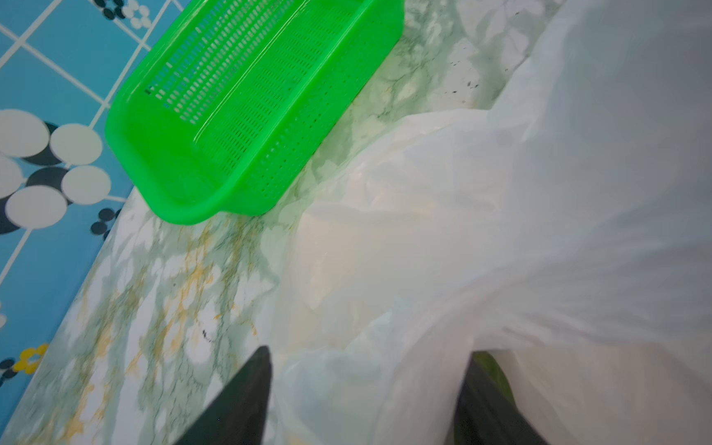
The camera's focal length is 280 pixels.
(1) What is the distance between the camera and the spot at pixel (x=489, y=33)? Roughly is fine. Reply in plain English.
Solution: The z-distance from the camera to the spot at pixel (x=489, y=33) is 29 cm.
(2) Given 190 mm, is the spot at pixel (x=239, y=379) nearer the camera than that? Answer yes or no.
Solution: Yes.
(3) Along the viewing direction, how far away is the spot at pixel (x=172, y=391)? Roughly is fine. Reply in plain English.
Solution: The depth of the spot at pixel (x=172, y=391) is 31 cm.
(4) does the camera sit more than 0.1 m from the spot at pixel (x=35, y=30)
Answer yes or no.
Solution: Yes.
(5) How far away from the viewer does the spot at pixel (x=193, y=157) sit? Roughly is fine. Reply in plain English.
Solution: The range from the camera to the spot at pixel (x=193, y=157) is 39 cm.
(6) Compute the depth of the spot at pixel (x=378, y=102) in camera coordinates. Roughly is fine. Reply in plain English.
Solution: The distance from the camera to the spot at pixel (x=378, y=102) is 32 cm.
